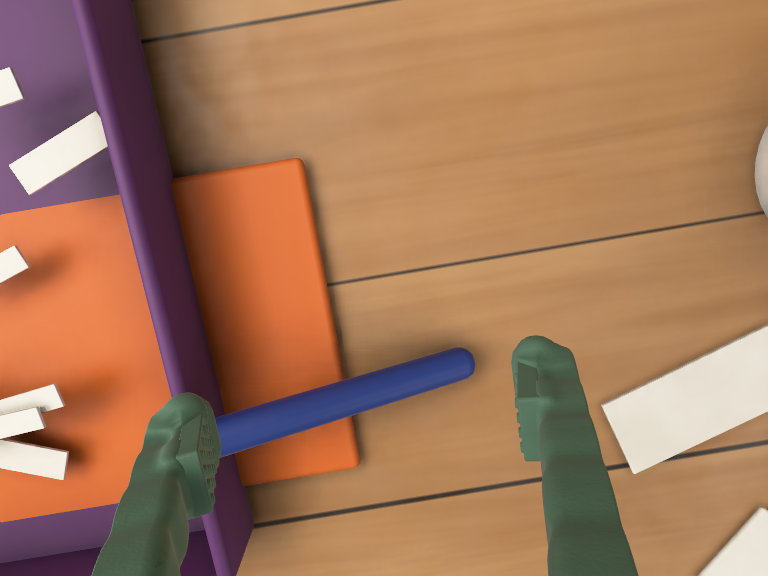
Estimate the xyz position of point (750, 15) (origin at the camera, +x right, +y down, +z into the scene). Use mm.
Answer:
(191, -142, 266)

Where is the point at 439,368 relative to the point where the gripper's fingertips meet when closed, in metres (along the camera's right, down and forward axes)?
(0.036, 0.006, 0.101)

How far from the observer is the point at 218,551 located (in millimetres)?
257

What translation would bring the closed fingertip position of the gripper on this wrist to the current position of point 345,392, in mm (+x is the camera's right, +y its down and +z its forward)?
(-13, 15, 84)

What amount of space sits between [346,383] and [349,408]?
13 mm

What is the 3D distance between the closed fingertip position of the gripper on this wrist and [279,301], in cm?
12.4

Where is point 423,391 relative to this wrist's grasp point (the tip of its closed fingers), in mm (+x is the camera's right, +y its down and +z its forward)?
(27, 18, 101)

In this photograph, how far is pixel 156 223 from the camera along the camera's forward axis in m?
0.241

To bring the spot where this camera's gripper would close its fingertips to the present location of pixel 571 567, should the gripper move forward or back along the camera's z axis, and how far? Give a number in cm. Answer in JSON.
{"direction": "back", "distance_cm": 9.5}

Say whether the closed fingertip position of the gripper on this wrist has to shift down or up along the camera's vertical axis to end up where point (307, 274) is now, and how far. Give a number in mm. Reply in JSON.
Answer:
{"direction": "up", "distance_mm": 44}

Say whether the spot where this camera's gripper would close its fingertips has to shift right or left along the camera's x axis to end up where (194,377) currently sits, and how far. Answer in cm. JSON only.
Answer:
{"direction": "left", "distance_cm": 8.9}

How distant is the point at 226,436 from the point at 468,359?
5.08 inches

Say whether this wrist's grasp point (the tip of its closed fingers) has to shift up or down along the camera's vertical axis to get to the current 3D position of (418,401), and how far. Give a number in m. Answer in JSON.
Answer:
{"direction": "down", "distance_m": 0.030}

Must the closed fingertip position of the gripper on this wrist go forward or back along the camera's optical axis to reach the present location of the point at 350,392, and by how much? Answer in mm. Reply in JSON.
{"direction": "forward", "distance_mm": 85}

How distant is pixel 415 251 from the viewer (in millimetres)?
284

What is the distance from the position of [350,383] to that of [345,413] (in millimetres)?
15

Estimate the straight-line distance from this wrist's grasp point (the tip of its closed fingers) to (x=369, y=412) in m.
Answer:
0.136

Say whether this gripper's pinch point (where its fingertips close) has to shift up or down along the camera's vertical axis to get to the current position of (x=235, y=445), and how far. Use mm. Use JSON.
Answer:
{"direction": "down", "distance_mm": 36}

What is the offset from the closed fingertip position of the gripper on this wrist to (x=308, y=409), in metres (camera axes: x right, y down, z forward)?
(-0.030, 0.022, 0.077)

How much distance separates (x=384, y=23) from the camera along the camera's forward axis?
0.263 meters
